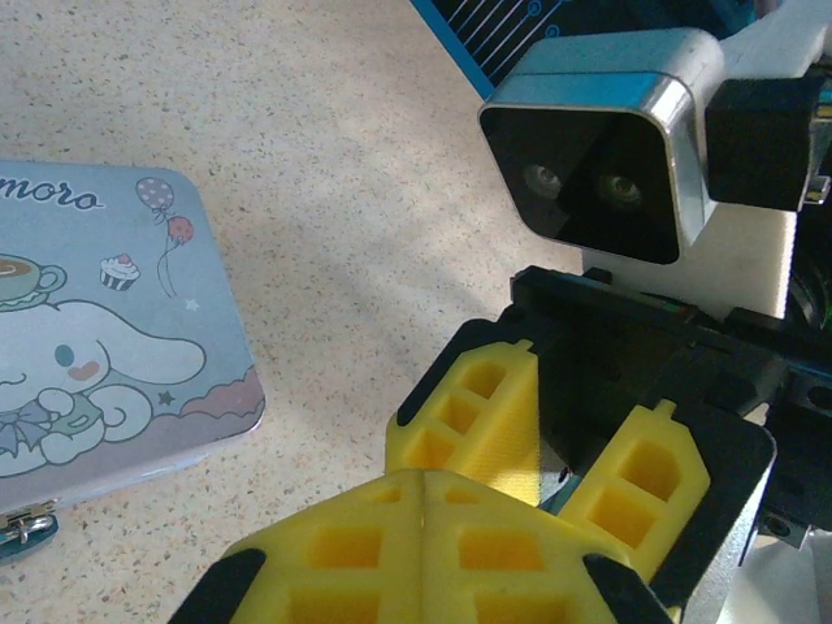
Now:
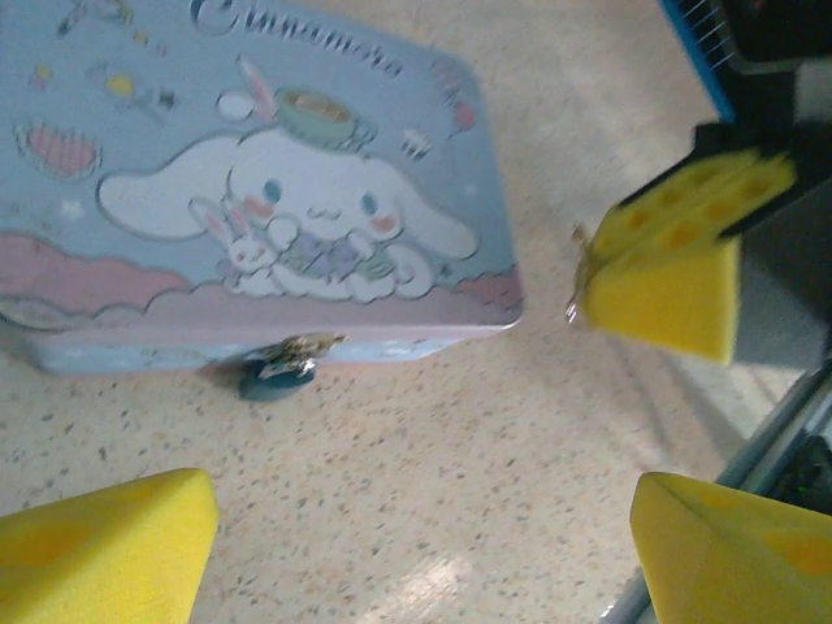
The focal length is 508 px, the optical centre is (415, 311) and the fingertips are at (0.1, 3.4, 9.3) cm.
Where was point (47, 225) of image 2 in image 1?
out of view
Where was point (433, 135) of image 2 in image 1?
[142, 259]
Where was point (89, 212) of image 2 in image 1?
out of view
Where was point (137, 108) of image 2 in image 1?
out of view
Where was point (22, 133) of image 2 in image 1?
out of view
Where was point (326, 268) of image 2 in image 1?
[13, 439]
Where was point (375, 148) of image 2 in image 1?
[67, 293]
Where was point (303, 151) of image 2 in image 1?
out of view
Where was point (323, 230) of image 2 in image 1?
[5, 401]
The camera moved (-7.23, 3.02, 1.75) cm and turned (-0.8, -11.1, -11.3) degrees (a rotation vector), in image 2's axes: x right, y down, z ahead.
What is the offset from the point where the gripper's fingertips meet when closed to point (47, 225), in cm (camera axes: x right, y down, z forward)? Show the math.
Same point in image 1: out of view, so can't triangulate
Depth ≈ 12.7 cm
Right of the camera ≈ -9.4 cm
Down from the camera ≈ -2.2 cm
From the fingertips = (right, down, depth) - fingertips = (-9.4, -2.2, 12.7) - (0.1, 3.4, 9.3) = (-9.5, -5.6, 3.4) cm
Would the fingertips close on that exact spot? no
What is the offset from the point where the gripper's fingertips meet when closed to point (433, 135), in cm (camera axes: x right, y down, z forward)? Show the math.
Same point in image 1: (142, 259)
Lens distortion: small
Corrected for the turn = (142, 259) rotated by (0.8, 11.1, 11.3) degrees = (272, 217)
Shift in x = 272 - 433 = -161 px
Pixels from centre = 272 - 415 = -143 px
Depth = (focal length × move right - pixels from centre × move ahead) / shift = (508 × (-7.23) - (-143) × 1.75) / (-161) = (-3672.84 - (-250.25)) / (-161) = -3422.59 / (-161) = 21.3 cm
Right of the camera = (x - centre x) × depth / focal length = (433 - 415) × 21.3 / 508 = 0.8 cm
Down from the camera = (y - centre y) × depth / focal length = (135 - 311) × 21.3 / 508 = -7.4 cm
From the fingertips = (right, down, depth) - fingertips = (0.8, -7.4, 21.3) - (0.1, 3.4, 9.3) = (0.7, -10.8, 12.0) cm
Would the fingertips close on that exact spot? no
